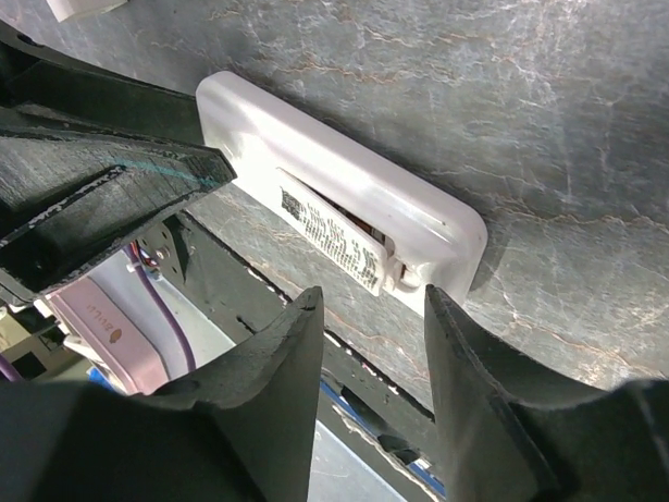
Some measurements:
If the hand keeps moving straight where it points, how far until the fingertips are level with the battery at [333, 232]? No need to be exact.
around 1 inch
Does the battery at [333, 232] lie left or right of the jaws?
left
